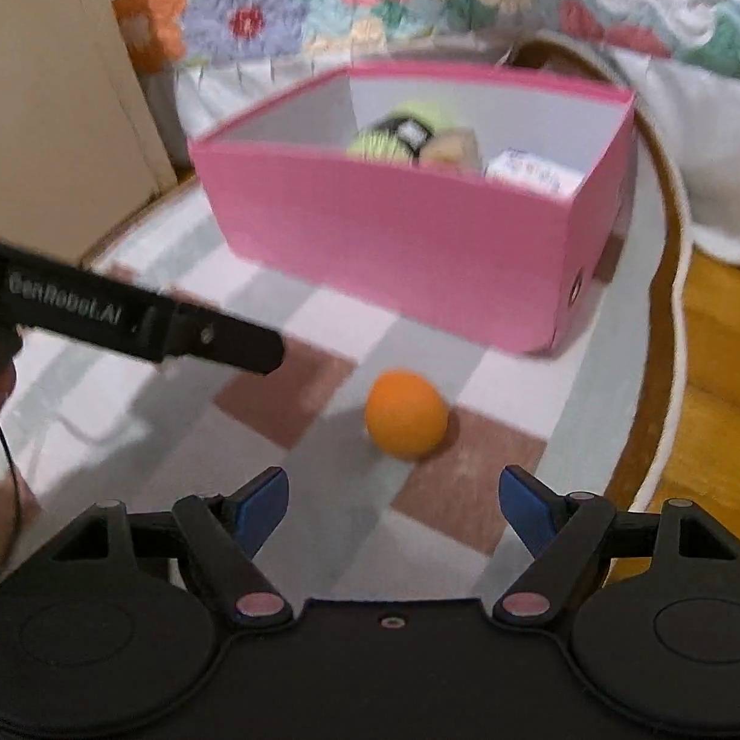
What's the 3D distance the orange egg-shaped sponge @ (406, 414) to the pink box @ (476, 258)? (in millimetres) ~84 millimetres
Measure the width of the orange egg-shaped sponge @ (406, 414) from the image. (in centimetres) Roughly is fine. That'd be about 4 centimetres.
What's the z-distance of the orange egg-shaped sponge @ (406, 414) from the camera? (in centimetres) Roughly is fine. It's 21 centimetres away.
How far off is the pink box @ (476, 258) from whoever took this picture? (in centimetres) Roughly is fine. 22 centimetres from the camera.
